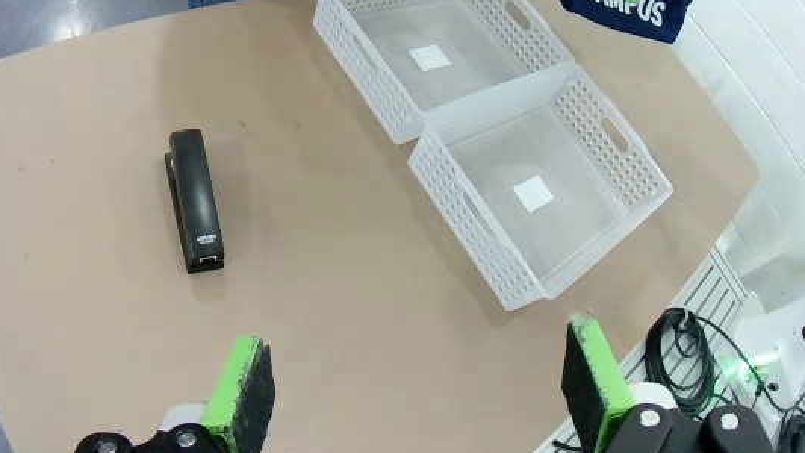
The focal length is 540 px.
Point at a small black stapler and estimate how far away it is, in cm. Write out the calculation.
Pixel: (188, 170)
Opposite edges: (180, 130), (207, 268)
Span in the image = √((207 − 180)² + (268 − 130)²) = 141 px
Physical span ≈ 11.8 cm
Distance from the camera = focal length × physical span ÷ span in the image = 540 × 11.8 ÷ 141 = 45.2 cm
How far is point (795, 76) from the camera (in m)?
1.59
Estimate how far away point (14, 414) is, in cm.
31.9
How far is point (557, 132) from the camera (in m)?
0.71
